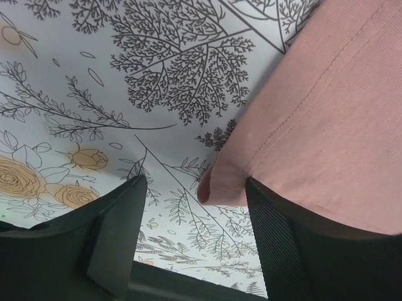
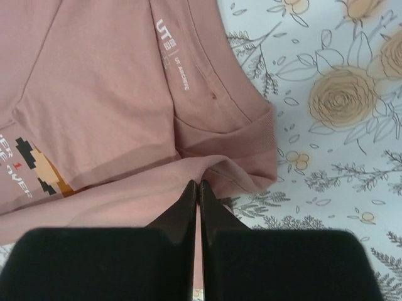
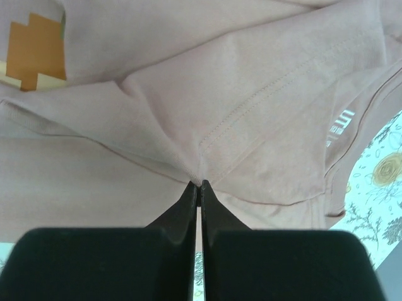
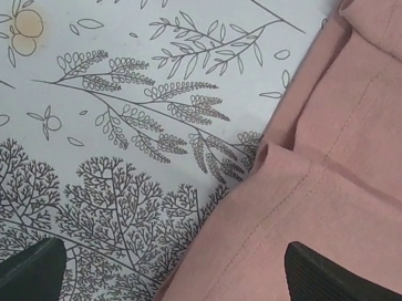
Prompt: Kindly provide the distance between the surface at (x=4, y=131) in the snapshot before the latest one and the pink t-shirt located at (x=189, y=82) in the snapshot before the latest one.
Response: 104 mm

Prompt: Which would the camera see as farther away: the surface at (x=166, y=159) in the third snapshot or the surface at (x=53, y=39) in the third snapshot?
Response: the surface at (x=166, y=159) in the third snapshot

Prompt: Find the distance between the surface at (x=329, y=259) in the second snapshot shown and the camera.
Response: 31 mm

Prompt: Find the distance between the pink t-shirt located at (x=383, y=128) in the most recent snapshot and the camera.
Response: 191 mm

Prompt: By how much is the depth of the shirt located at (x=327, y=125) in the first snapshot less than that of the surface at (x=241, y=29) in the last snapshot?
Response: 52 mm

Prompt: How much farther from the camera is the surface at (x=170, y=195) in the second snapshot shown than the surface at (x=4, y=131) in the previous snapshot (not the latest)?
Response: 58 mm

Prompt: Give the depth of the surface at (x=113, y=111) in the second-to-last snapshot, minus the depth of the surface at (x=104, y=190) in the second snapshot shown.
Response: -84 mm

